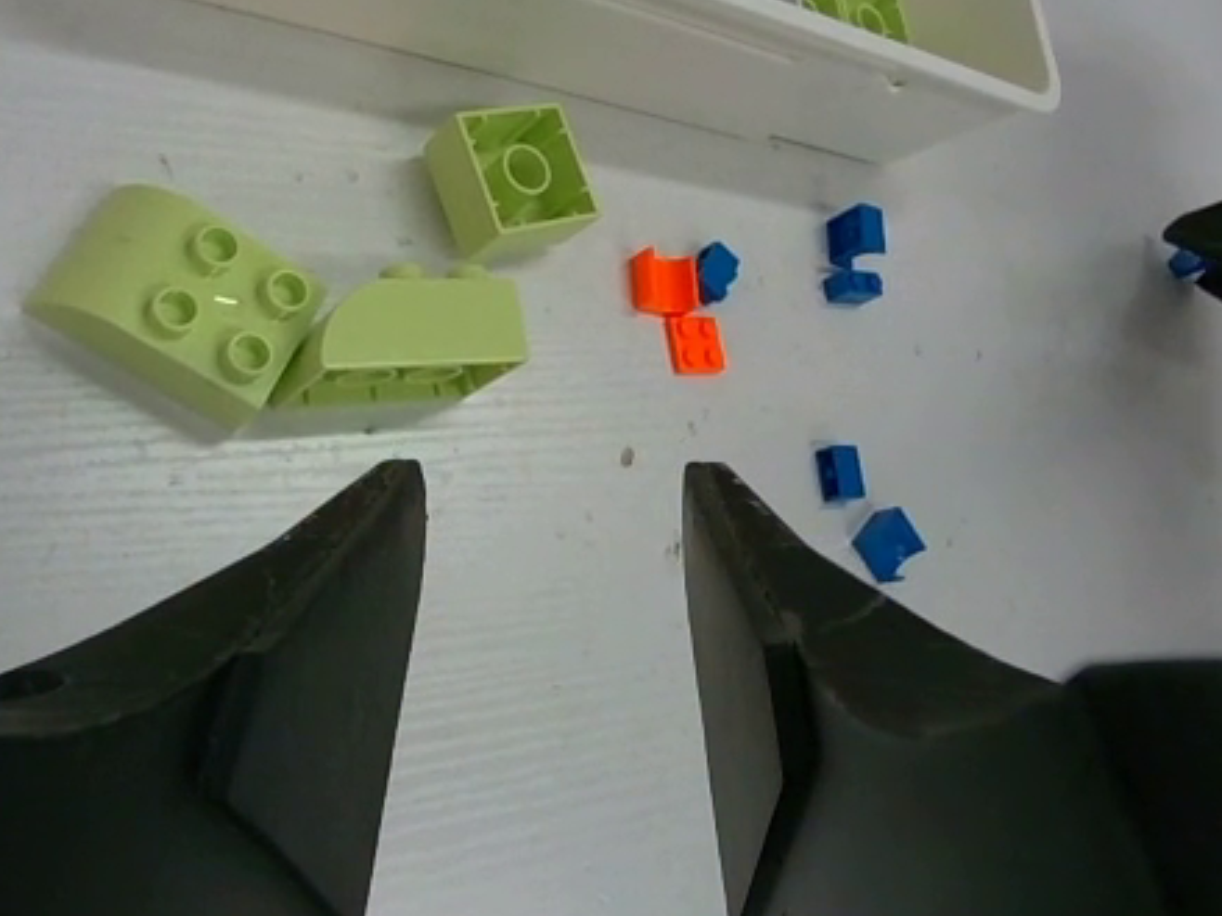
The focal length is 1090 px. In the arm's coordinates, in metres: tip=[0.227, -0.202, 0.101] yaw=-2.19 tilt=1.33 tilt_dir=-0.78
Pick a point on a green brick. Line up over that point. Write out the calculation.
Green brick: at (162, 288)
Where the gripper would land: (324, 601)
Error right in the picture ~ -0.044 m
Error up in the picture ~ 0.053 m
Picture right, in the arm's axes = (cos(yaw), sin(yaw)) = (cos(-2.19), sin(-2.19)) = (-0.580, -0.814)
Picture up, in the arm's axes = (-sin(yaw), cos(yaw)) = (0.814, -0.580)
Move = error right * picture right + error up * picture up = -0.044 * (-0.580, -0.814) + 0.053 * (0.814, -0.580) = (0.069, 0.005) m
Target = tip + move = (0.227, -0.202) + (0.069, 0.005) = (0.296, -0.197) m
Length of the move = sqrt(0.069**2 + 0.005**2) = 0.069 m
Lined up before moving (within 0.02 m)? 0.069 >= 0.02, so no
